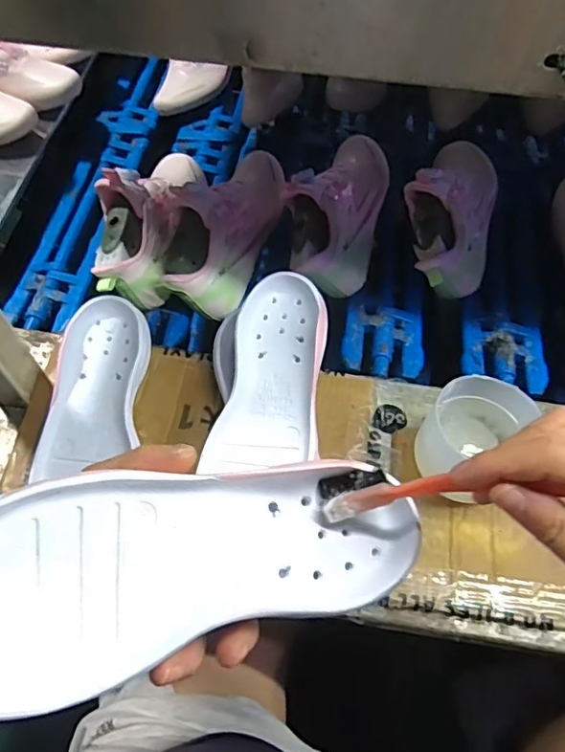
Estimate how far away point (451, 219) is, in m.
0.660
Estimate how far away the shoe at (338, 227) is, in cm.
70.6
